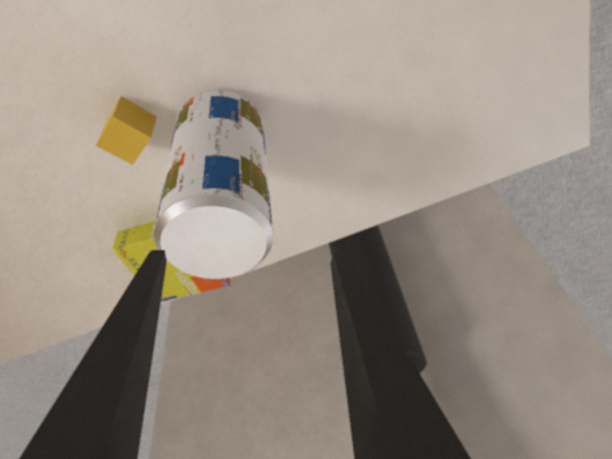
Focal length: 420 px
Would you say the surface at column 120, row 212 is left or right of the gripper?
Confirmed: left.

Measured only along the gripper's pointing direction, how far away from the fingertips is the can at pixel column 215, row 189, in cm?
Approx. 6.7 centimetres.

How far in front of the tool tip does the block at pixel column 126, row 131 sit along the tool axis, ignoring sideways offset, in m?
I'd say 0.150 metres.

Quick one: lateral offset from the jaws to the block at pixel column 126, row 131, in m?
That's 0.085 metres to the left.

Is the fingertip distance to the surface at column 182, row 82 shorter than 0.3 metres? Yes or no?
yes

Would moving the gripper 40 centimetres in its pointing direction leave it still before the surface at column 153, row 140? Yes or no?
no

